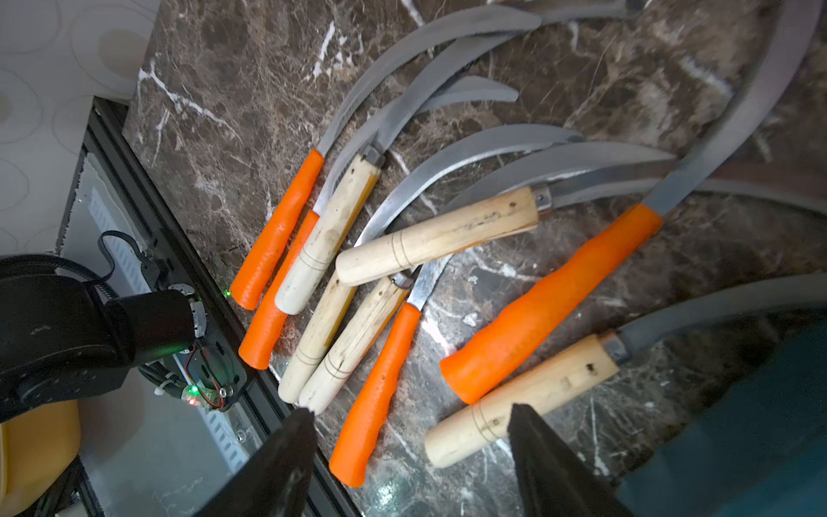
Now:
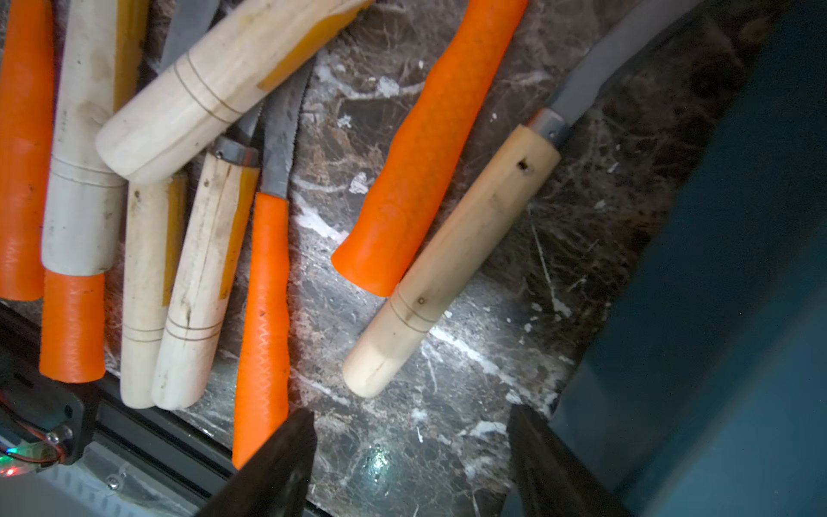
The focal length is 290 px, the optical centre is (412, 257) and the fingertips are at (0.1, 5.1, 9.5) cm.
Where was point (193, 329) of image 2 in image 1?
[340, 371]
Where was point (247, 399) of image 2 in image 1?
[353, 427]
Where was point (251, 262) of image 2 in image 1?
[386, 341]
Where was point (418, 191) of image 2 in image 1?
[514, 346]
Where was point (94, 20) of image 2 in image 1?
[352, 191]
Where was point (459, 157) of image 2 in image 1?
[548, 334]
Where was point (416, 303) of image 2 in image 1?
[492, 422]
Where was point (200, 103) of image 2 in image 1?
[398, 262]
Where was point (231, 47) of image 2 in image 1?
[426, 243]
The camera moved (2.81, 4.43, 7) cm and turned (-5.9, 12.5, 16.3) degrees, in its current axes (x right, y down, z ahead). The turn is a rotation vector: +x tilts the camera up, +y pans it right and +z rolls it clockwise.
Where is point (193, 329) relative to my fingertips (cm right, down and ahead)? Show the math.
Match in image 1: (340, 371)
Lens distortion: small
Corrected for the turn = (340, 371) rotated by (5.9, -12.5, -16.3) degrees = (306, 369)
Disparity in x = 306 - 193 = 113 px
Pixels from centre = 306 - 412 = -106 px
Depth = (focal length · move right - pixels from centre · move ahead) / disparity = (290 · 2.81 - (-106) · 7) / 113 = (814.9 - (-742)) / 113 = 1556.9 / 113 = 13.8 cm
Right of the camera ≈ -10.5 cm
Down from the camera ≈ 3.2 cm
Offset = (right, down, depth) - fingertips = (-10.5, 3.2, 13.8) - (0.1, 5.1, 9.5) = (-10.6, -1.9, 4.3) cm
Between the fingers? no
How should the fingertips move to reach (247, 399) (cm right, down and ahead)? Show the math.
Match in image 1: (353, 427)
Lens distortion: small
Corrected for the turn = (353, 427) rotated by (5.9, -12.5, -16.3) degrees = (337, 415)
Disparity in x = 337 - 247 = 90 px
Pixels from centre = 337 - 412 = -75 px
Depth = (focal length · move right - pixels from centre · move ahead) / disparity = (290 · 2.81 - (-75) · 7) / 90 = (814.9 - (-525)) / 90 = 1339.9 / 90 = 14.9 cm
Right of the camera ≈ -8.5 cm
Down from the camera ≈ 6.8 cm
Offset = (right, down, depth) - fingertips = (-8.5, 6.8, 14.9) - (0.1, 5.1, 9.5) = (-8.6, 1.7, 5.4) cm
Between the fingers? no
